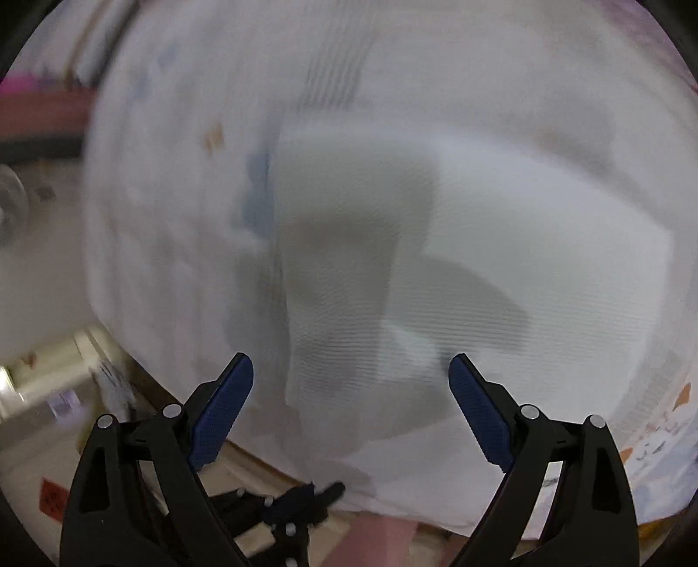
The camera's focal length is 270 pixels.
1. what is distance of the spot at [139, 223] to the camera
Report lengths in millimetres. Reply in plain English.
Looking through the camera, the spot at [139, 223] is about 329mm away.
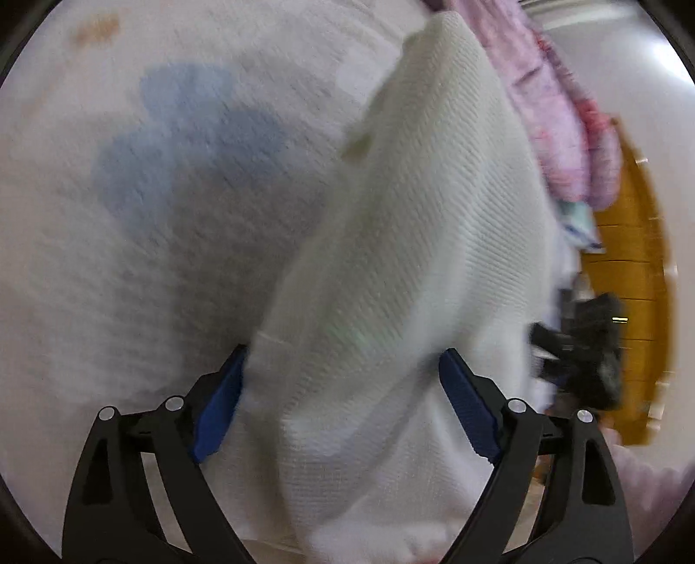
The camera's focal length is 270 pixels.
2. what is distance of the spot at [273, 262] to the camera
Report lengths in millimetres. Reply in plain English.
Looking through the camera, the spot at [273, 262] is about 105mm away.
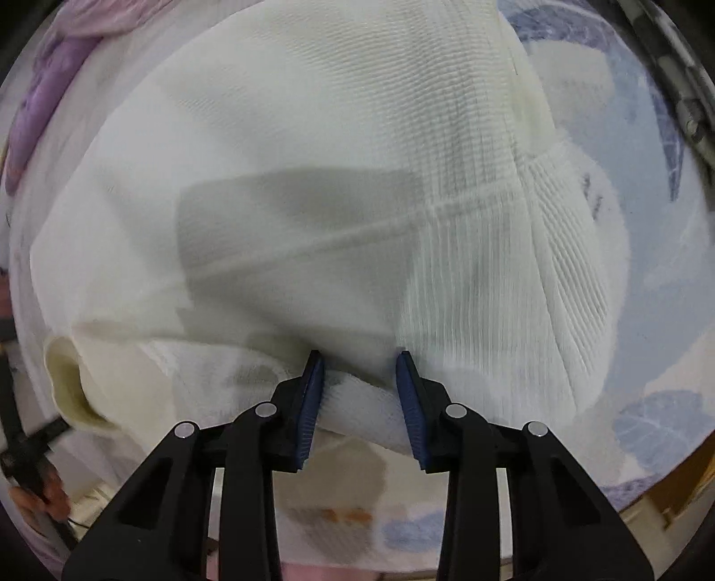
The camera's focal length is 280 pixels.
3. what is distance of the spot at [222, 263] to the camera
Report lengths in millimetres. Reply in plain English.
Looking through the camera, the spot at [222, 263] is about 137mm away.
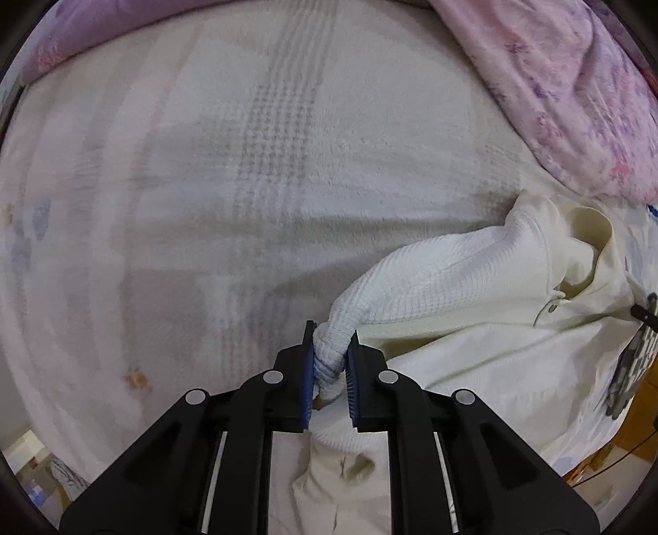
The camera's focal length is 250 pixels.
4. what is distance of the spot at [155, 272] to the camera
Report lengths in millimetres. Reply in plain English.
Looking through the camera, the spot at [155, 272] is about 168mm away.
